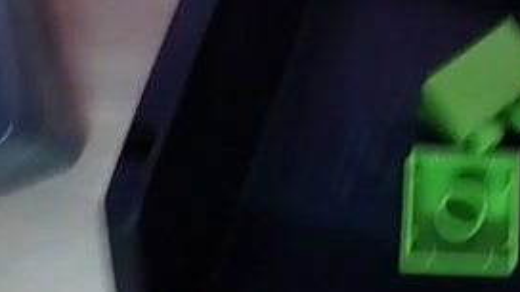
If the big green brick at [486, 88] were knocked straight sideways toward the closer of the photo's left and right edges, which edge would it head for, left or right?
Right.
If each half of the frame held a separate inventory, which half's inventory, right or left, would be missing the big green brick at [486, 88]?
Left.
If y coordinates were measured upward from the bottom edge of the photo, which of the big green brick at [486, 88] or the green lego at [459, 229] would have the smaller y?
The green lego.
